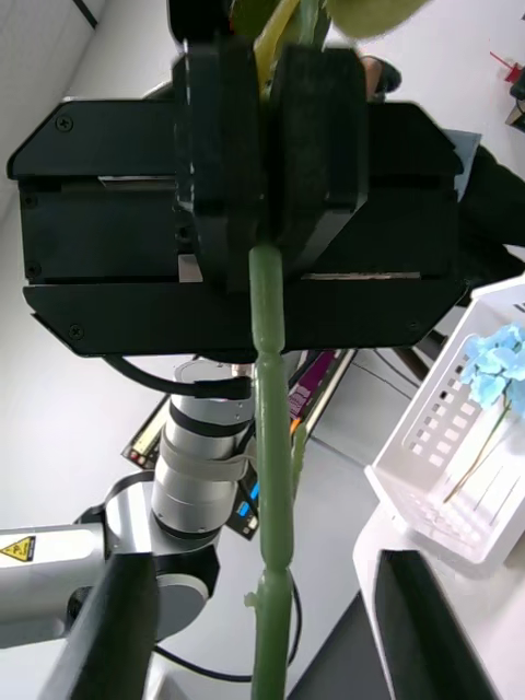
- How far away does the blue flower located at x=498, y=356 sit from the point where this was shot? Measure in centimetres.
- 55.1 cm
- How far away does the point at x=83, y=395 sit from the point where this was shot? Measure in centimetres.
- 227.6 cm
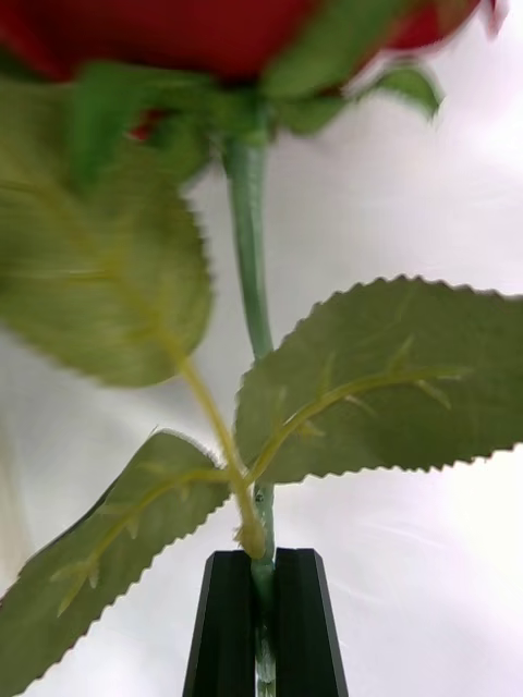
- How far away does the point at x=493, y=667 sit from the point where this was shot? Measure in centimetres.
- 14.1 cm
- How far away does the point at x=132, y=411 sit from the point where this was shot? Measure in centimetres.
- 12.6 cm
